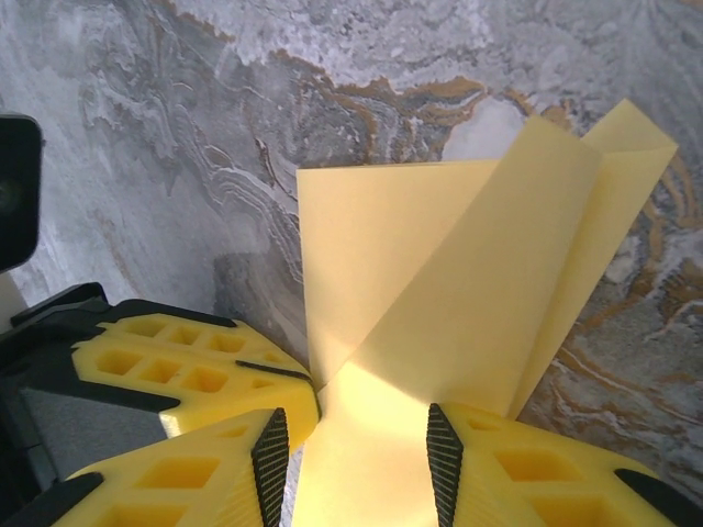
point (290, 108) z-depth = 11.3 cm.
depth to point (655, 402) = 6.9 cm.
point (659, 422) to point (147, 331) straight line = 13.0 cm.
